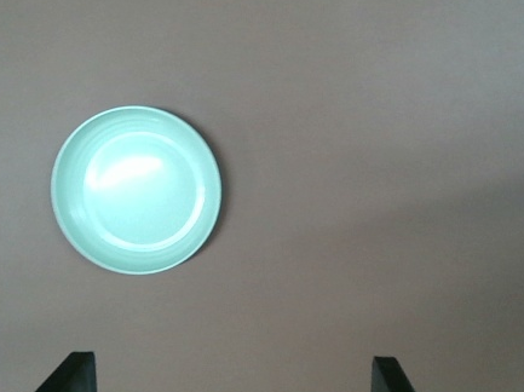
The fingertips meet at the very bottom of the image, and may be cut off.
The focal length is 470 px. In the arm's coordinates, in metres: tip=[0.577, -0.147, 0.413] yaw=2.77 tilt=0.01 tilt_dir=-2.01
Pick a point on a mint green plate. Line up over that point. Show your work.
Mint green plate: at (134, 182)
Spot straight below the gripper: (256, 226)
Error right in the image ≈ -0.147 m
Error up in the image ≈ 0.059 m
Image right, in the arm's axes = (cos(yaw), sin(yaw)) = (cos(2.77), sin(2.77)) = (-0.932, 0.363)
Image up, in the arm's axes = (-sin(yaw), cos(yaw)) = (-0.363, -0.932)
Move = error right * image right + error up * image up = -0.147 * (-0.932, 0.363) + 0.059 * (-0.363, -0.932) = (0.116, -0.108) m
Target = tip + move = (0.577, -0.147) + (0.116, -0.108) = (0.693, -0.255) m
Distance to move = sqrt(0.116^2 + (-0.108)^2) = 0.158 m
Already lined up (within 0.02 m)? 0.158 >= 0.02, so no
